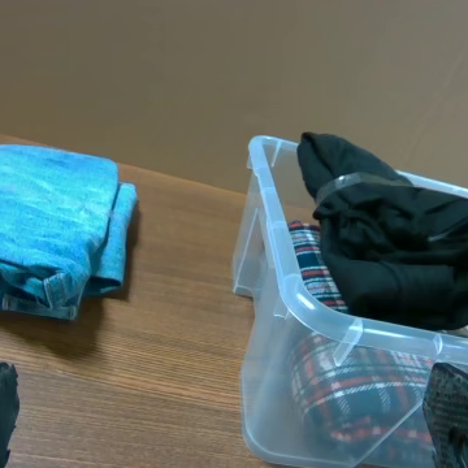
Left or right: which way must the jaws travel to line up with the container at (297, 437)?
right
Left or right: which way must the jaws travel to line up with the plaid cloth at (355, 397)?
right
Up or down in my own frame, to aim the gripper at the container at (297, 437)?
down
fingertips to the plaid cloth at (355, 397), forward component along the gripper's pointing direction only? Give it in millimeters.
98
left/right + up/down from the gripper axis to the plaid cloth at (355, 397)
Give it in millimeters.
right 72, down 109
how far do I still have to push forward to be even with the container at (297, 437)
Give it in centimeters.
10.7
